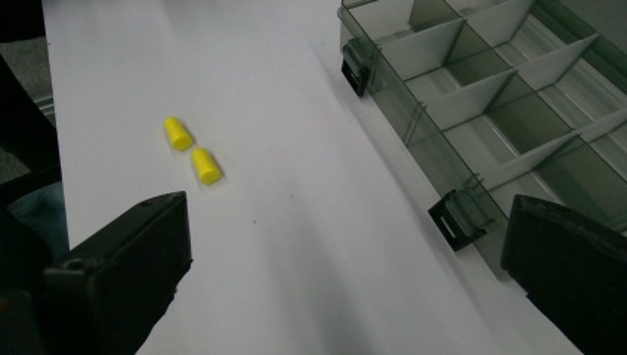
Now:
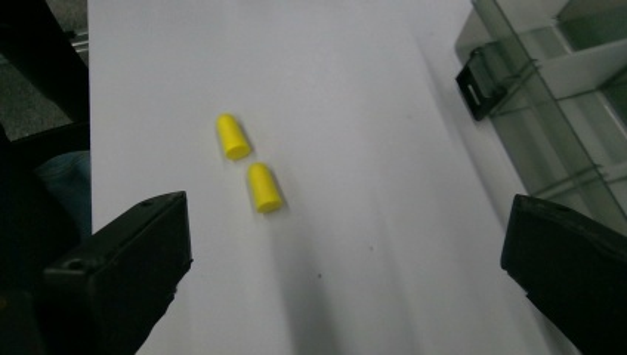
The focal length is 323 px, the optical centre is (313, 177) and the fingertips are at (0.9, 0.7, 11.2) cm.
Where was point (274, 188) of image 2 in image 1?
[213, 164]
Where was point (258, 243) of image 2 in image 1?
[204, 206]
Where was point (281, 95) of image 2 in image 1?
[213, 98]
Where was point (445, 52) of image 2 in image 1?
[334, 55]
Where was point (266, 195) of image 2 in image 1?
[206, 168]
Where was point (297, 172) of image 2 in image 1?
[231, 151]
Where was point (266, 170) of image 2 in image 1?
[206, 152]
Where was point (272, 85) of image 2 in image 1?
[206, 92]
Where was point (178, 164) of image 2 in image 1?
[136, 161]
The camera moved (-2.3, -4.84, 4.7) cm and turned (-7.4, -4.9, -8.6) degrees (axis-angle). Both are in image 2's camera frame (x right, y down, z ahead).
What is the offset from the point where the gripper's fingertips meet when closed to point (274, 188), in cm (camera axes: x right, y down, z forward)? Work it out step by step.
Match in image 1: (213, 164)
Lens distortion: small
Corrected for the turn = (213, 164) rotated by (7.4, 4.9, 8.6) degrees = (247, 110)
Shift in y = 110 − 188 = -78 px
Pixels from centre = 110 − 177 = -67 px
Depth = (focal length × move down − pixels from centre × move ahead) ÷ shift = (323 × (-4.84) − (-67) × 4.7) ÷ (-78) = (-1563.32 − (-314.9)) ÷ (-78) = -1248.42 ÷ (-78) = 16.0 cm
Right of the camera = (x − centre x) × depth ÷ focal length = (274 − 313) × 16.0 ÷ 323 = -1.9 cm
Down from the camera = (y − centre y) × depth ÷ focal length = (188 − 177) × 16.0 ÷ 323 = 0.5 cm
Offset = (right, down, depth) − fingertips = (-1.9, 0.5, 16.0) − (0.9, 0.7, 11.2) = (-2.8, -0.2, 4.8) cm
Would closing now pinch that exact spot? no
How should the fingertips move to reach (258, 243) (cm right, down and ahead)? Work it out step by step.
Match in image 1: (204, 206)
Lens distortion: small
Corrected for the turn = (204, 206) rotated by (7.4, 4.9, 8.6) degrees = (234, 150)
Shift in y = 150 − 243 = -93 px
Pixels from centre = 150 − 177 = -27 px
Depth = (focal length × move down − pixels from centre × move ahead) ÷ shift = (323 × (-4.84) − (-27) × 4.7) ÷ (-93) = (-1563.32 − (-126.9)) ÷ (-93) = -1436.42 ÷ (-93) = 15.4 cm
Right of the camera = (x − centre x) × depth ÷ focal length = (258 − 313) × 15.4 ÷ 323 = -2.6 cm
Down from the camera = (y − centre y) × depth ÷ focal length = (243 − 177) × 15.4 ÷ 323 = 3.1 cm
Offset = (right, down, depth) − fingertips = (-2.6, 3.1, 15.4) − (0.9, 0.7, 11.2) = (-3.5, 2.4, 4.2) cm
Would closing now pinch that exact spot? no
